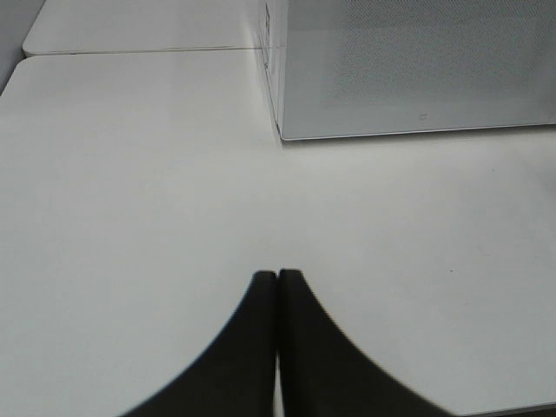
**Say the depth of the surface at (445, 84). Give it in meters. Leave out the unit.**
0.480

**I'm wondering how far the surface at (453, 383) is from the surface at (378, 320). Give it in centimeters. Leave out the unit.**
7.3

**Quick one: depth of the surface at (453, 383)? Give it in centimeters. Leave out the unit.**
34.3

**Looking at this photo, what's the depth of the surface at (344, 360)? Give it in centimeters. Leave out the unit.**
7.5

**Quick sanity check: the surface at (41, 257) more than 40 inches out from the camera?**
no

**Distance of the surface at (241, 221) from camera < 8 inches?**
no

